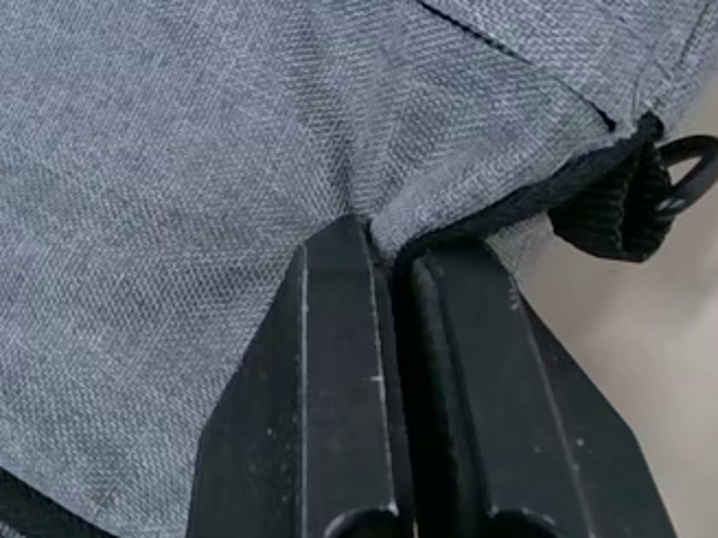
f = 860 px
(1) Looking at this photo, what's the depth of the spot at (259, 101), in cm? A rough figure will do.
Solution: 10 cm.
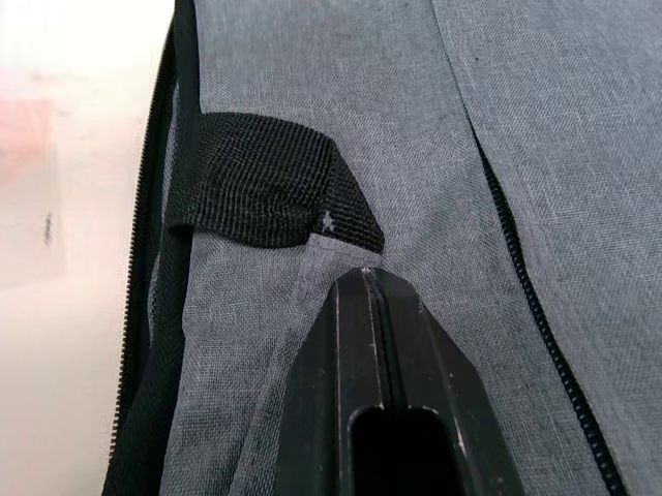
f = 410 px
(2) Looking at this photo, what's the depth of the spot at (548, 150), in cm? A rough figure will do.
Solution: 11 cm.
